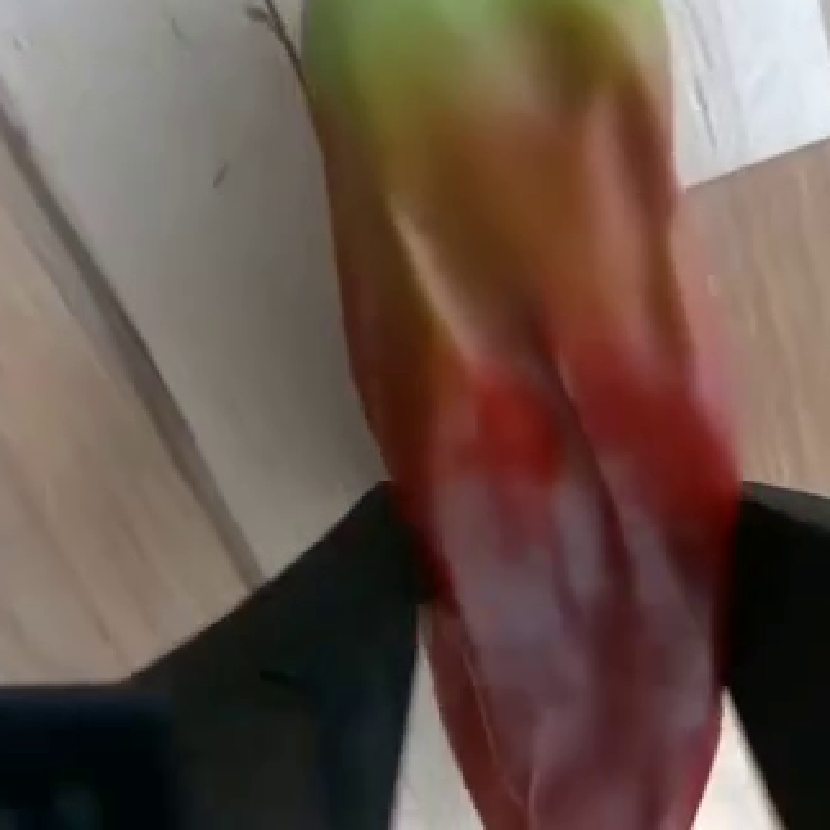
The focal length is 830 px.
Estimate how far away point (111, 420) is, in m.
0.107
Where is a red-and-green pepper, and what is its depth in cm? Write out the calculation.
Location: (525, 343)
Opposite edges: (363, 398), (692, 344)
Apparent size = sqrt((692 - 363)**2 + (398 - 344)**2) = 333 px
True size ~ 3.4 cm
Distance = focal length * true size / apparent size = 830 * 3.4 / 333 = 8.5 cm
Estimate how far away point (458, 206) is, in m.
0.078
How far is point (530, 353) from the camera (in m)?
0.080
